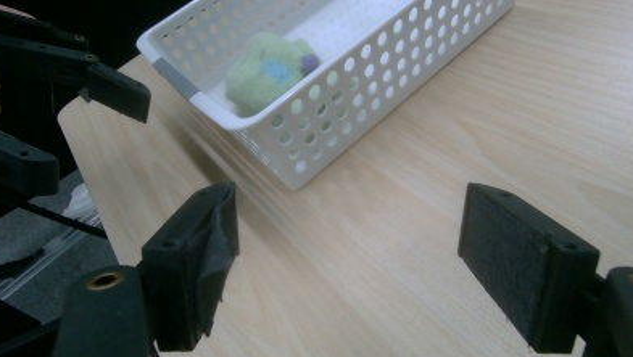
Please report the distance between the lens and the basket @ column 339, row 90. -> 229 mm
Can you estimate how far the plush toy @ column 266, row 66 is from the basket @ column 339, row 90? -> 80 mm
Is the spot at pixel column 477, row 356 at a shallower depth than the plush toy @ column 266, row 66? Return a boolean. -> true
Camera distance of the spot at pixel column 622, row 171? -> 200 mm
